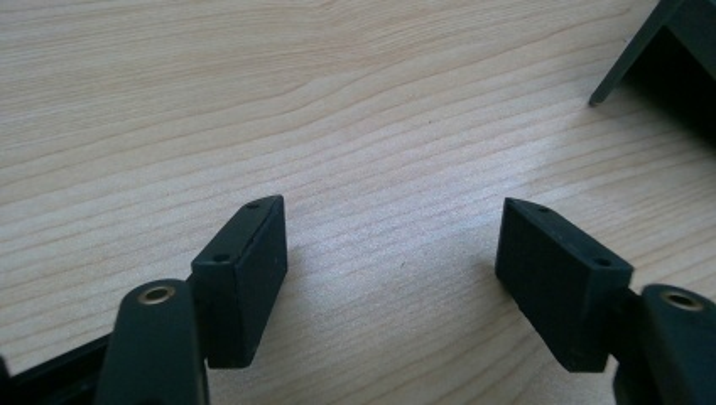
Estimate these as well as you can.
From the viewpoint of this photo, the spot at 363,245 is 5 inches away.
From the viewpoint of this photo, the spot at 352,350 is 4 inches away.
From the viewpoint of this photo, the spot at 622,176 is 5 inches away.
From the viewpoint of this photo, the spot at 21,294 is 4 inches away.
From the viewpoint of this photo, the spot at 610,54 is 6 inches away.
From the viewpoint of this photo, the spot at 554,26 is 7 inches away.
